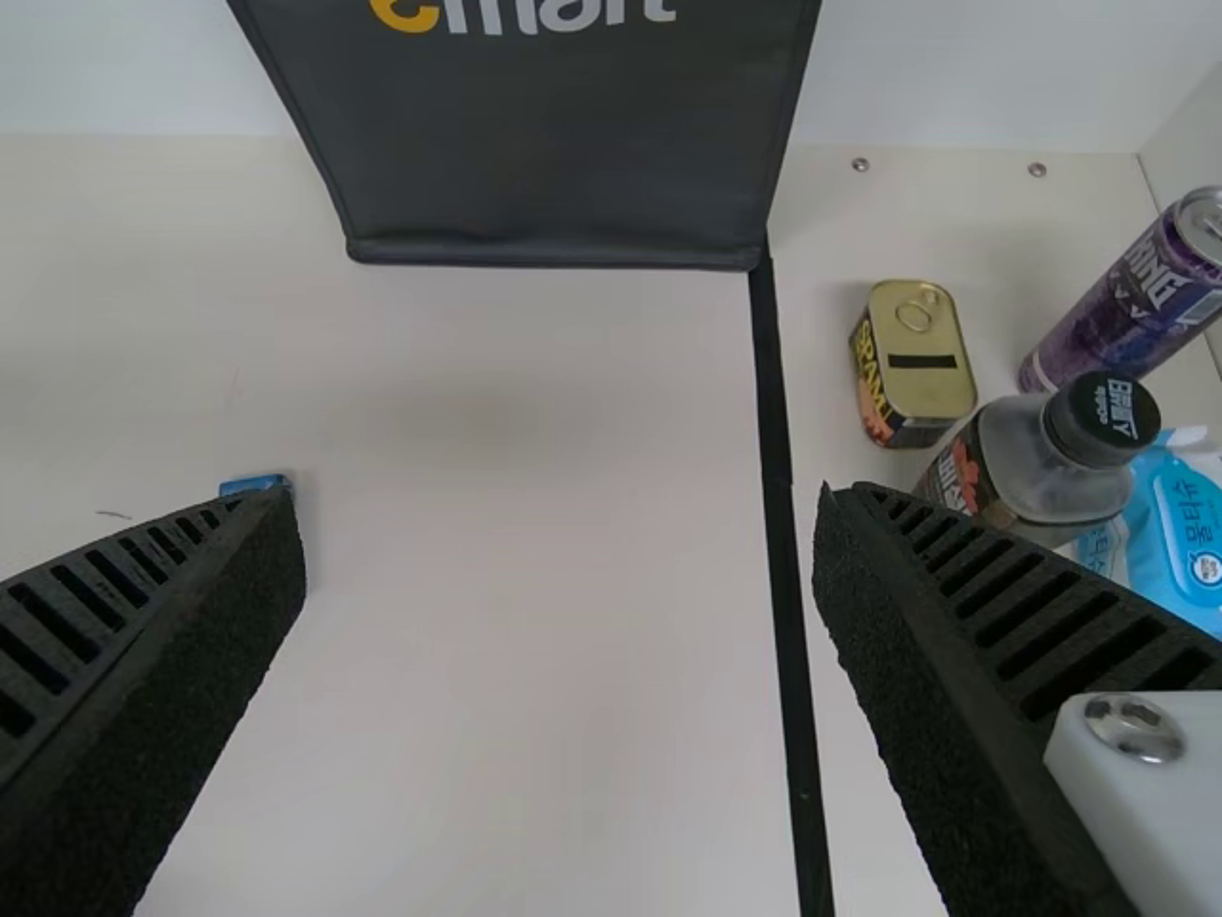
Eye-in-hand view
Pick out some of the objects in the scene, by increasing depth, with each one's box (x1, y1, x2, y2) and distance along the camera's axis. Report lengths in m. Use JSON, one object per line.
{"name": "clear bottle", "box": [913, 371, 1161, 548], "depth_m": 0.342}
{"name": "blue wipes package", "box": [1073, 428, 1222, 638], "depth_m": 0.374}
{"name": "purple beverage can", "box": [1018, 187, 1222, 392], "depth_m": 0.392}
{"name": "black emart bag", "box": [229, 0, 819, 269], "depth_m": 0.440}
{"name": "small blue object", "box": [220, 474, 294, 497], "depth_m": 0.458}
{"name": "gold tin can", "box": [850, 281, 978, 449], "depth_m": 0.461}

